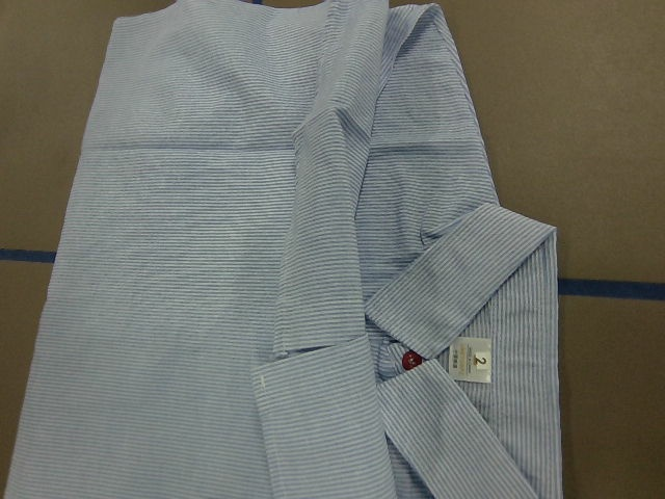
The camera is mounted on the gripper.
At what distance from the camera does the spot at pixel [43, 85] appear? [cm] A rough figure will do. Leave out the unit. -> 46
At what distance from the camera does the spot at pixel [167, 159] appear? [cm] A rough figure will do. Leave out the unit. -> 38
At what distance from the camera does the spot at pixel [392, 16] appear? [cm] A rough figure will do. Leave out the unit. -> 35
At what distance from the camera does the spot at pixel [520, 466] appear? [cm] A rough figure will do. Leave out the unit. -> 27
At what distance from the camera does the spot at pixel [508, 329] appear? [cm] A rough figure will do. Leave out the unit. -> 29
